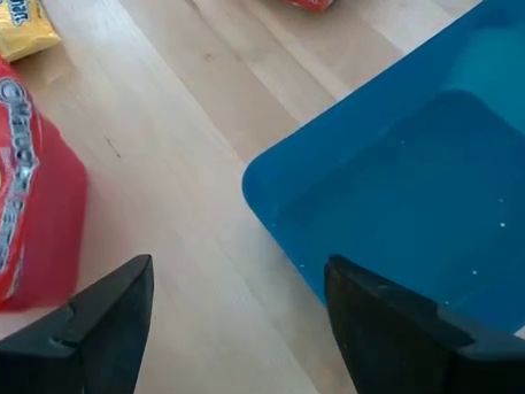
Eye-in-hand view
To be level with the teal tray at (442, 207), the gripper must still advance 0.12m.
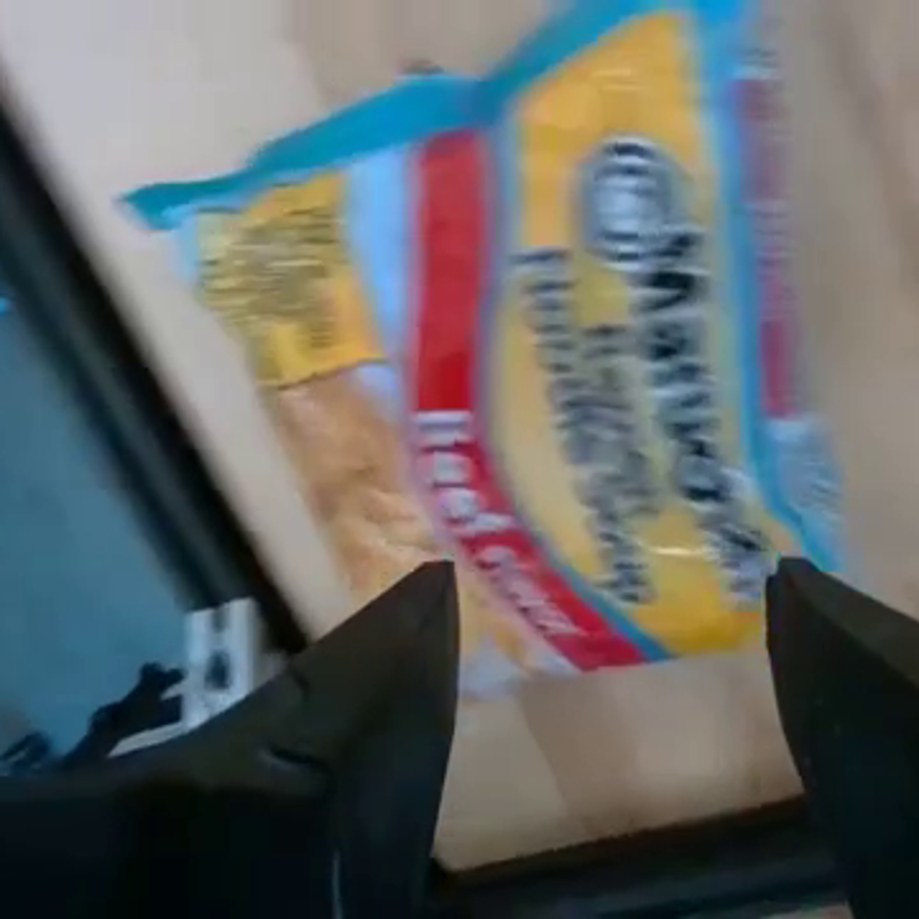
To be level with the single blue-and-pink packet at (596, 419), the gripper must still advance 0.05m.
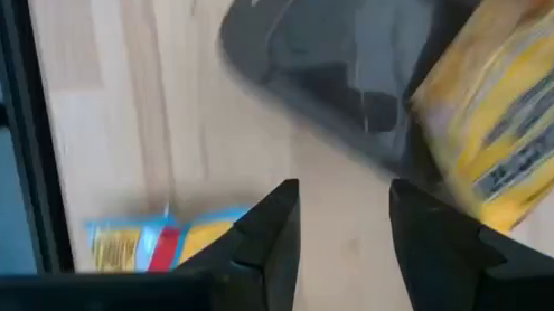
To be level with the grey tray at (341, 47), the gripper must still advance 0.18m.
